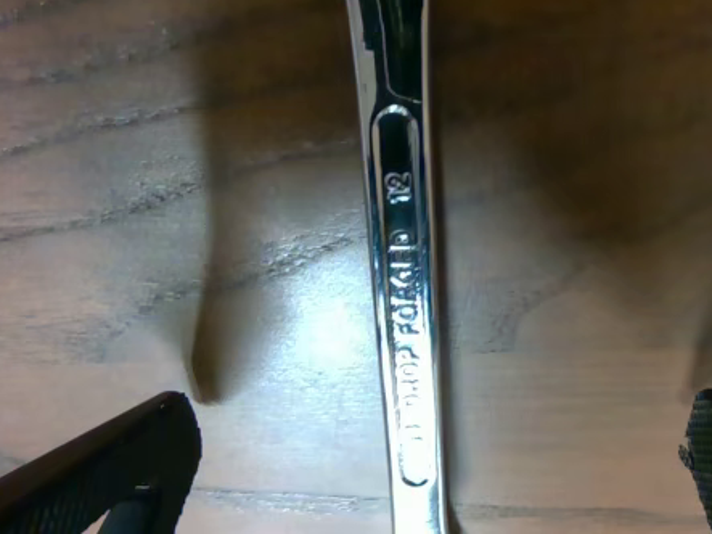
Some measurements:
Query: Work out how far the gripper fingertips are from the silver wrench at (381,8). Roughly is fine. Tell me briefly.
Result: The distance separating the silver wrench at (381,8) from the fingertips is 7 cm.
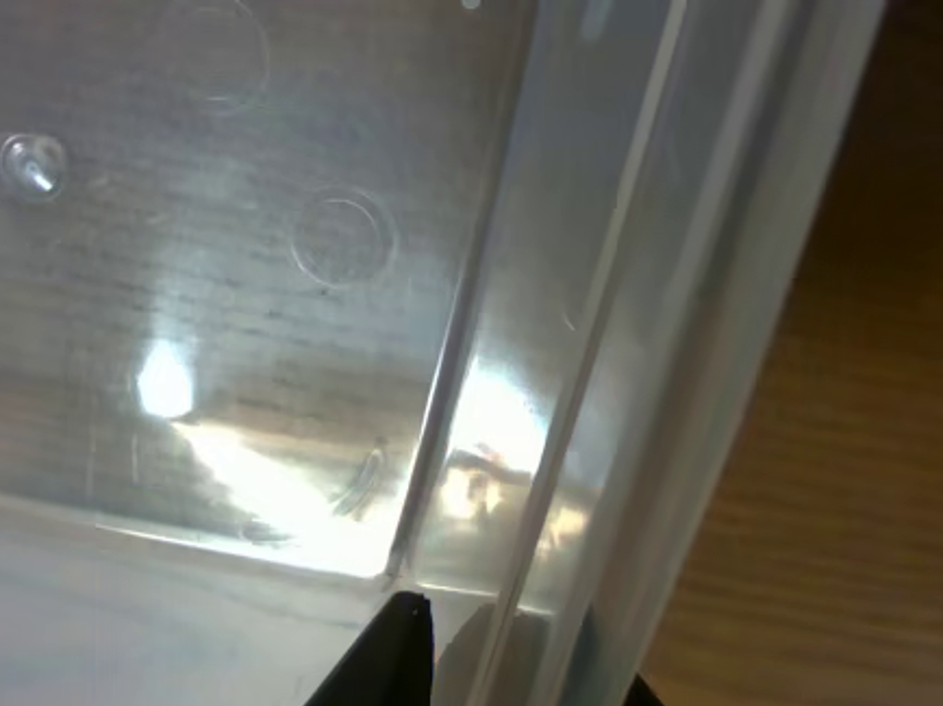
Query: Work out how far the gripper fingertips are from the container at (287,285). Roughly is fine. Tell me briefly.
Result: The distance separating the container at (287,285) from the fingertips is 9 cm.
